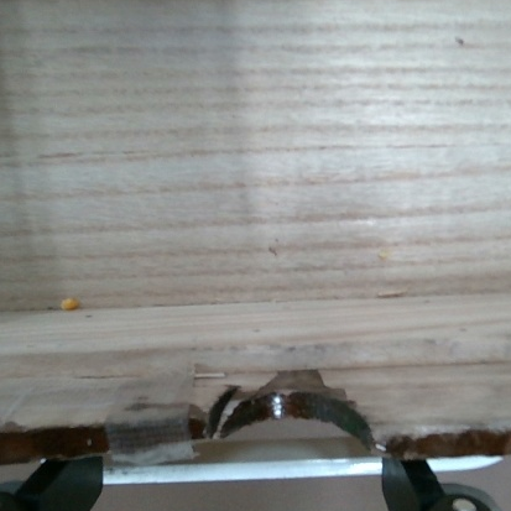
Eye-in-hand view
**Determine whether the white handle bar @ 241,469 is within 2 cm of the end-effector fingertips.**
Yes.

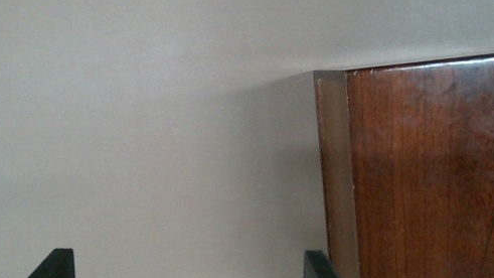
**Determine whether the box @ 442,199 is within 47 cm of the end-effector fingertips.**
Yes.

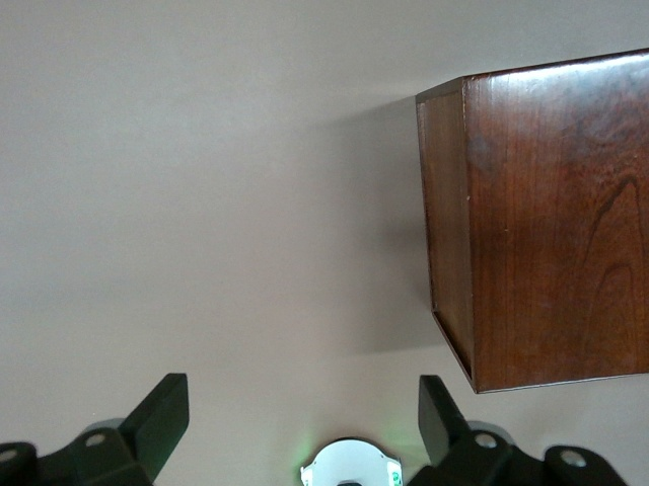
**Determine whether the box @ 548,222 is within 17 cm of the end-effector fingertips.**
No.

